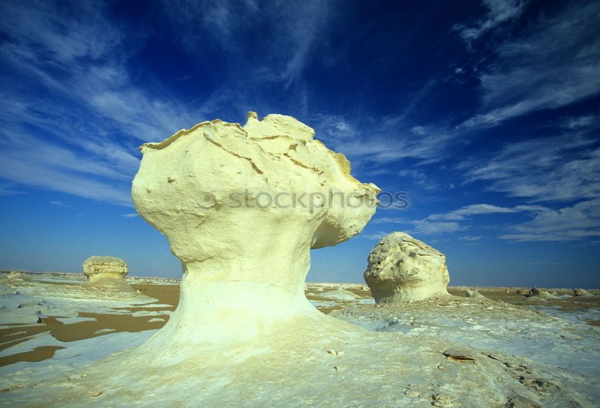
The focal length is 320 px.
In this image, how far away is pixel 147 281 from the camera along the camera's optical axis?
199ft

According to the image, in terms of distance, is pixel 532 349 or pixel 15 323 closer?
pixel 532 349

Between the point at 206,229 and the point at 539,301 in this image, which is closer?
the point at 206,229

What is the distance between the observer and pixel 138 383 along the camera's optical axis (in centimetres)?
325

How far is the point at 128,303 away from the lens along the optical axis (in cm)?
1543

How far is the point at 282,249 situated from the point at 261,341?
51.3 inches

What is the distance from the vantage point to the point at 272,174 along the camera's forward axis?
14.8ft

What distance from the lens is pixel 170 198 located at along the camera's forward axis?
4228 millimetres

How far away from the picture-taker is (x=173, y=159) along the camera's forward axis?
4.35 metres

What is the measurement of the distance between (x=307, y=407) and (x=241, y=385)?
823 mm

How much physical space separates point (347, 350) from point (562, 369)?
2.24 m

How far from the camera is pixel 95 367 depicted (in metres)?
3.95

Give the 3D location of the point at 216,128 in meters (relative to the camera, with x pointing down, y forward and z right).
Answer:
(-1.02, 4.29, -1.13)

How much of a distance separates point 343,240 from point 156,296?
18.3 meters

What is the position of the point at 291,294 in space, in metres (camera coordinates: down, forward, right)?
(1.34, 4.68, -0.13)

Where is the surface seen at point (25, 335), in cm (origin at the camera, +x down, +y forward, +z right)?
(301, 732, -632)

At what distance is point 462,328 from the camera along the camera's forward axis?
577 cm

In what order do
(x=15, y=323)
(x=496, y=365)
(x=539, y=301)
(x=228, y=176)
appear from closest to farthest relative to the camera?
(x=496, y=365) < (x=228, y=176) < (x=15, y=323) < (x=539, y=301)

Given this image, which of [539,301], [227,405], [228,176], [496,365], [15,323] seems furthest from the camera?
[539,301]

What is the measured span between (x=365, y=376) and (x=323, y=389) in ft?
1.34

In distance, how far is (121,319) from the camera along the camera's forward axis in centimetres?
1035

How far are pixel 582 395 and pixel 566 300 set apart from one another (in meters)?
21.8

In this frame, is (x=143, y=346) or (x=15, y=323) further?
(x=15, y=323)
